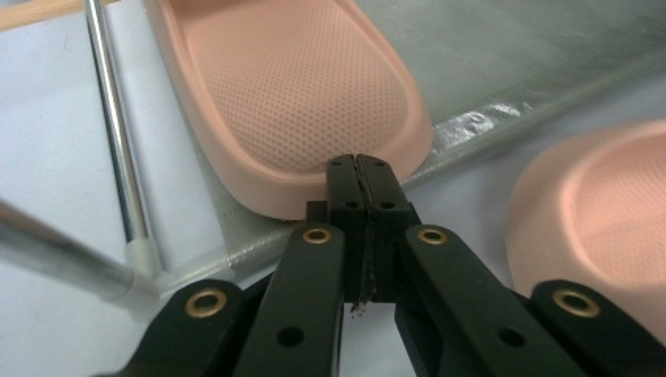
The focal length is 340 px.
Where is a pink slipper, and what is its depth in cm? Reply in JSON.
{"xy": [299, 95], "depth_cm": 12.4}
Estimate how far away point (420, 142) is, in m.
0.12
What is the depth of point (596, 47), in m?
0.18
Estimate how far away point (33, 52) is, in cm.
19.2
